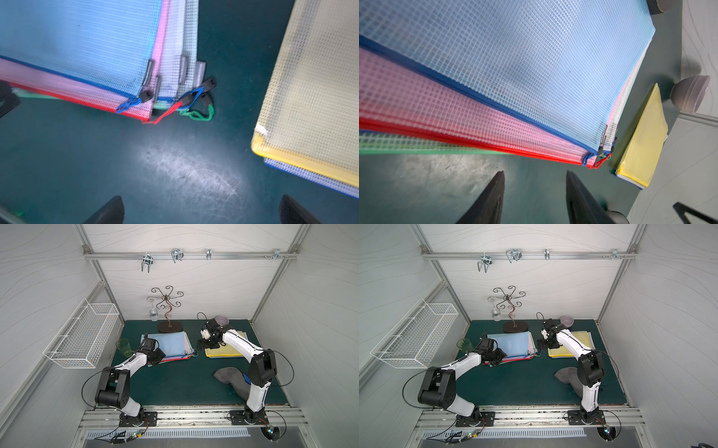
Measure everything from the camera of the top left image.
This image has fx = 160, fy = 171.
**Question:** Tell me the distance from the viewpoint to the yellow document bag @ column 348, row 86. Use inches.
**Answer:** Roughly 6.2in from the viewpoint.

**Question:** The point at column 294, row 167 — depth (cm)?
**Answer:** It's 18.1cm away.

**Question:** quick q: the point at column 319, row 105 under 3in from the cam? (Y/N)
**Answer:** N

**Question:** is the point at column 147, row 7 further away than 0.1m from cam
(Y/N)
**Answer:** Y

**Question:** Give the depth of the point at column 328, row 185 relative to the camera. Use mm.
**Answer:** 171mm or so.

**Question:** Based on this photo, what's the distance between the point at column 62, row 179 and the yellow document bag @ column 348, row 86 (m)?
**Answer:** Estimated: 0.457m.

